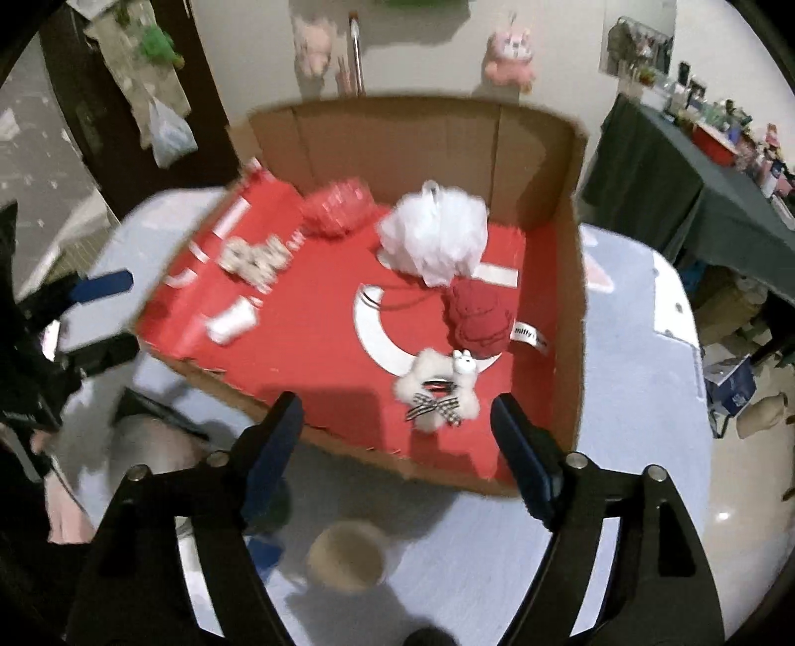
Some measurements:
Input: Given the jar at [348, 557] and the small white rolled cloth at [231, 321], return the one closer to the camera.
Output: The jar is closer.
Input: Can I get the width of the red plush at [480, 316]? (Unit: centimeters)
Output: 5.0 centimeters wide.
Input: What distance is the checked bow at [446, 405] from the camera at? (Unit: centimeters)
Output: The depth is 19.8 centimeters.
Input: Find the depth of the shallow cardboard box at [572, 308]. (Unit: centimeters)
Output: I'd estimate 18.0 centimeters.
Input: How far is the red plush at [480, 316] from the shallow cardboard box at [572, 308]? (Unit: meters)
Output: About 0.067 meters apart.
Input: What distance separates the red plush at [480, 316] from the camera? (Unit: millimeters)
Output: Its depth is about 217 millimeters.
